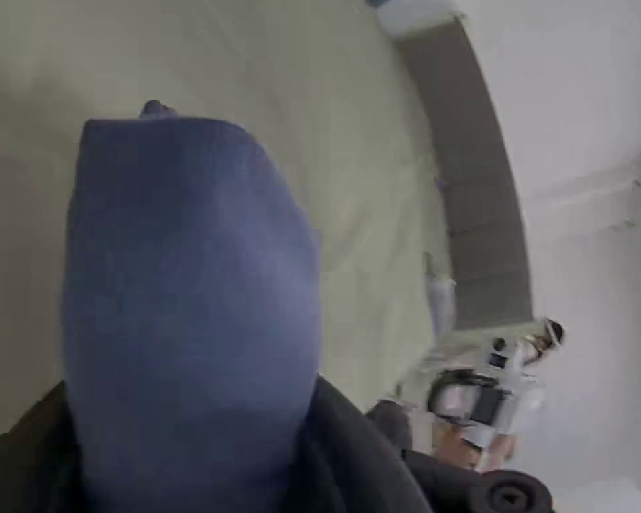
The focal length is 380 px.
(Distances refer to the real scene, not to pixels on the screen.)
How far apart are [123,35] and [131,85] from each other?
0.030m

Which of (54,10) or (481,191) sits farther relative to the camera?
(481,191)

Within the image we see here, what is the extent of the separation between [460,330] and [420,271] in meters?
0.461

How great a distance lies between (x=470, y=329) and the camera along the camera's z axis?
1208mm

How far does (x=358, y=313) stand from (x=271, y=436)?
39.2cm

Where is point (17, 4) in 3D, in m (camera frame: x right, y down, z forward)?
(-0.120, -0.104, 0.096)

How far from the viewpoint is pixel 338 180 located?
0.429 meters

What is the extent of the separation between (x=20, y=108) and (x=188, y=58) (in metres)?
0.123

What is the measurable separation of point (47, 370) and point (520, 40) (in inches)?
83.58

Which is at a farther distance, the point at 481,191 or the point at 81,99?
the point at 481,191

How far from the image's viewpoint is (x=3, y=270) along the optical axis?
0.100 metres

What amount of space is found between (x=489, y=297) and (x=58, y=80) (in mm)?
1284

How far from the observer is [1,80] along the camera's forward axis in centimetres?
9.5

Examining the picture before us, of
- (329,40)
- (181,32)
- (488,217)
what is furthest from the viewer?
(488,217)

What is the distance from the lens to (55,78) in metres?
0.118

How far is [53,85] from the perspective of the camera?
118 mm

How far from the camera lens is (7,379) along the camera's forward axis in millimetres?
99

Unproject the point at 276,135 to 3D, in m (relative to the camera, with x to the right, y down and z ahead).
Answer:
(-0.034, -0.099, 0.300)

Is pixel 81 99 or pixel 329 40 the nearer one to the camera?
pixel 81 99

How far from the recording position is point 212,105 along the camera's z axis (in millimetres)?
221

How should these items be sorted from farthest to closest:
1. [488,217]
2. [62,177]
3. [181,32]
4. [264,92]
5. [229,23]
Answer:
[488,217], [264,92], [229,23], [181,32], [62,177]

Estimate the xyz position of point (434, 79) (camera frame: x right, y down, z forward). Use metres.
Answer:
(0.466, -0.631, 1.320)

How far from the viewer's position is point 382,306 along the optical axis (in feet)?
1.855
